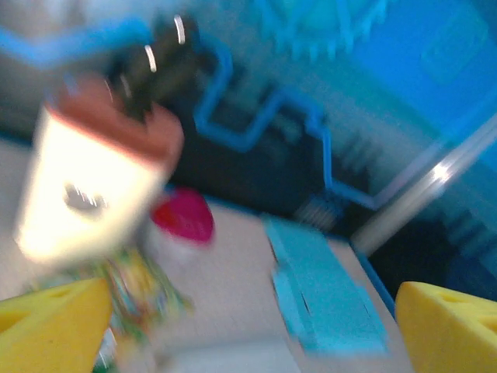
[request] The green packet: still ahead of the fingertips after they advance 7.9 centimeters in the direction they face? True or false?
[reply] true
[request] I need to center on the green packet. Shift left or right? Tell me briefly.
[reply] The green packet? left.
